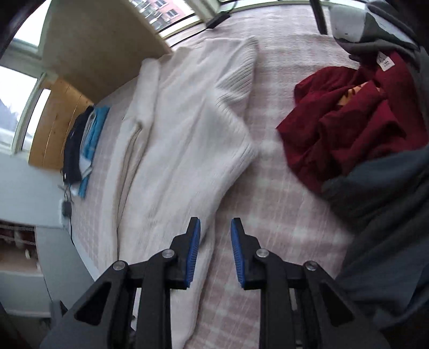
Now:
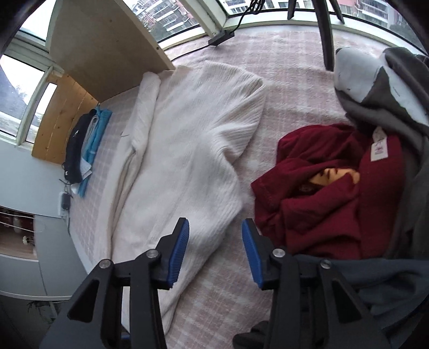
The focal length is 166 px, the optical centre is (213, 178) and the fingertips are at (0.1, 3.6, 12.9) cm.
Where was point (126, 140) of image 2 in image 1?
[129, 121]
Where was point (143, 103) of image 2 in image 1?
[145, 83]
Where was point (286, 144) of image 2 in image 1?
[303, 85]
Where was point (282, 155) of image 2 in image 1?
[302, 94]
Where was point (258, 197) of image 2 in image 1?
[287, 138]
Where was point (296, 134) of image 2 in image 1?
[310, 76]
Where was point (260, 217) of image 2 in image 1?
[293, 159]
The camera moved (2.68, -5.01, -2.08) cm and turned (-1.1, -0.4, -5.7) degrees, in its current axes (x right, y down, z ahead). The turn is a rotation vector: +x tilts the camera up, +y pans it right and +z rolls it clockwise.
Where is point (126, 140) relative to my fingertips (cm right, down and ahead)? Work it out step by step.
In image 1: (129, 121)
Lens distortion: too large to triangulate
Depth by eye: about 28.6 cm
Right of the camera: about -17.0 cm
Down from the camera: about -7.4 cm
From the fingertips = (right, down, depth) - fingertips = (-17.0, -7.4, 28.6) - (0.1, 3.6, 12.9) = (-17.1, -11.0, 15.7) cm
Between the fingers? no
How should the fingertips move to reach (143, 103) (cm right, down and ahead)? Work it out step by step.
In image 1: (145, 83)
Lens distortion: too large to triangulate
Depth by eye: about 27.3 cm
Right of the camera: about -13.3 cm
Down from the camera: about -14.4 cm
From the fingertips = (right, down, depth) - fingertips = (-13.3, -14.4, 27.3) - (0.1, 3.6, 12.9) = (-13.4, -18.0, 14.4) cm
Between the fingers? no
